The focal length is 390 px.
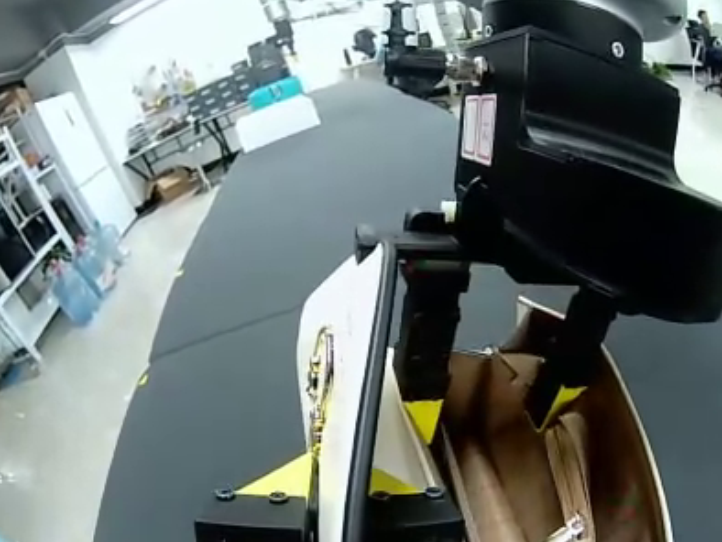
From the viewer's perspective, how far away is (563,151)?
3.73 inches

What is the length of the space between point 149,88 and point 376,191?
5304 mm

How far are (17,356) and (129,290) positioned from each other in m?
1.240

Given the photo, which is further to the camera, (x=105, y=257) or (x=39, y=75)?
(x=39, y=75)

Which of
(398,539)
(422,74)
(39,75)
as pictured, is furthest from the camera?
(39,75)

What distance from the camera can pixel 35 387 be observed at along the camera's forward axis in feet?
6.639

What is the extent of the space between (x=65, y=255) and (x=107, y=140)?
2002mm

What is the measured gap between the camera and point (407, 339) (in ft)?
0.547

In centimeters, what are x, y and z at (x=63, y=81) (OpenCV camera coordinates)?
(-376.6, -268.3, 352.6)

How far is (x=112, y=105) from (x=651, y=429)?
6028 mm

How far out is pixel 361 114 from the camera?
1.365 meters

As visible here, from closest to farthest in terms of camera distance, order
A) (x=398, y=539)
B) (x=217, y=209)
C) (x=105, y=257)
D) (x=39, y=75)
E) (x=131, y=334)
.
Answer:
(x=398, y=539)
(x=217, y=209)
(x=131, y=334)
(x=105, y=257)
(x=39, y=75)

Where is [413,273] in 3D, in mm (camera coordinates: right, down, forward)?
(21, 1, 152)

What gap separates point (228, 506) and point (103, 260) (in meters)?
3.694

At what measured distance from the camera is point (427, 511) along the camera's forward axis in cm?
7.5

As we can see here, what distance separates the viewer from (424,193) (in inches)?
25.77

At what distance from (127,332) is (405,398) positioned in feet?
8.597

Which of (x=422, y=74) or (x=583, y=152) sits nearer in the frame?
(x=583, y=152)

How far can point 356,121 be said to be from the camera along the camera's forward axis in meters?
1.282

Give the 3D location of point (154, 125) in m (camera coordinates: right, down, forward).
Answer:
(-2.782, -2.120, 4.590)

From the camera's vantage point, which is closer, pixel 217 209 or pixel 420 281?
pixel 420 281

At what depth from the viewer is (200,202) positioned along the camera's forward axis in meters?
4.156

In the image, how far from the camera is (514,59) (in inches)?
4.06
